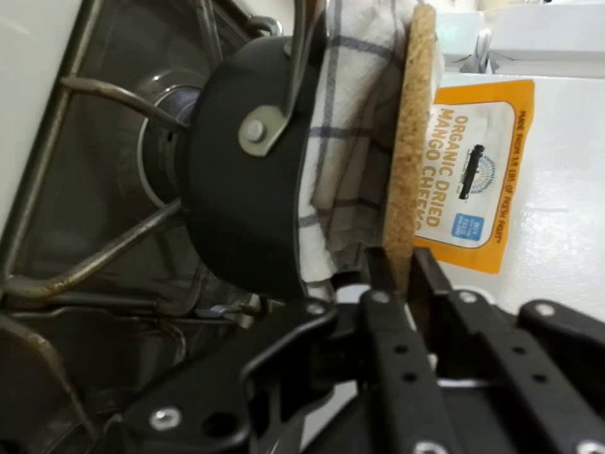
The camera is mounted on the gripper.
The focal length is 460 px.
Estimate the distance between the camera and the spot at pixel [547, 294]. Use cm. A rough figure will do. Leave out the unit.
41
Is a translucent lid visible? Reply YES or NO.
NO
